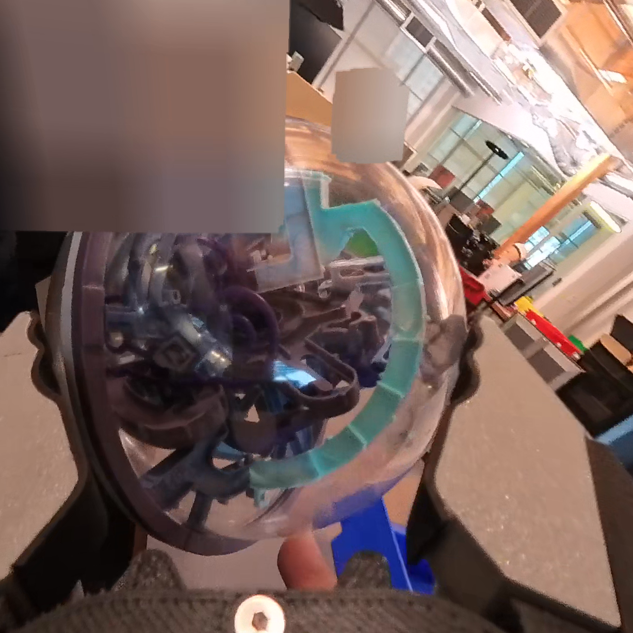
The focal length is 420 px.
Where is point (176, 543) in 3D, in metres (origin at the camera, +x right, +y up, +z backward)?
(-0.041, -0.066, -0.112)

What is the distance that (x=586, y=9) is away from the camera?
5299mm

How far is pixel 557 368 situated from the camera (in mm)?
1037

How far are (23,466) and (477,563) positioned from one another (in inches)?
2.98

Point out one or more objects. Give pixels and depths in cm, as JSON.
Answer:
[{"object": "bin", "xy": [368, 528], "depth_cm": 44.6}]

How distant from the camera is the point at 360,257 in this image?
0.426 feet

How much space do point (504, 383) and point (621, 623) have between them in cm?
5.0

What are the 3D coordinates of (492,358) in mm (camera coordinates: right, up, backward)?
(42, -11, -110)

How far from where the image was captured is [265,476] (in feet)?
0.386

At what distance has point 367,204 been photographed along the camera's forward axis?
0.129 meters

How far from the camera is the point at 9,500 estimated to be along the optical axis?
59 millimetres

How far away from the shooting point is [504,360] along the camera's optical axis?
0.361 feet

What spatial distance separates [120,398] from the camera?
0.343 feet
